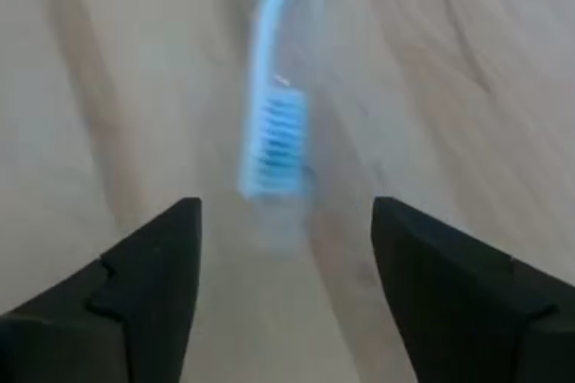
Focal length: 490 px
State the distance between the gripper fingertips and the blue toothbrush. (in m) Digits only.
0.030
